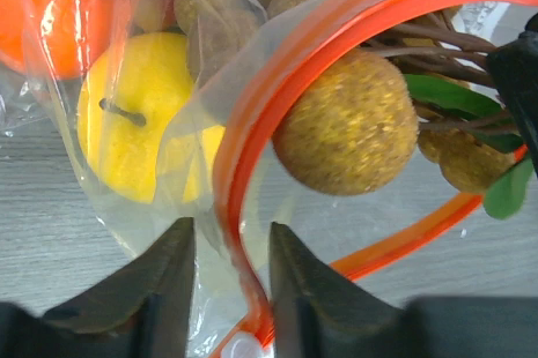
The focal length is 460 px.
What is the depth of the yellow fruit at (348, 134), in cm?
12.1
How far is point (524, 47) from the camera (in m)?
0.10
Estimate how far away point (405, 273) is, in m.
0.39
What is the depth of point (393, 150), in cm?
11.8
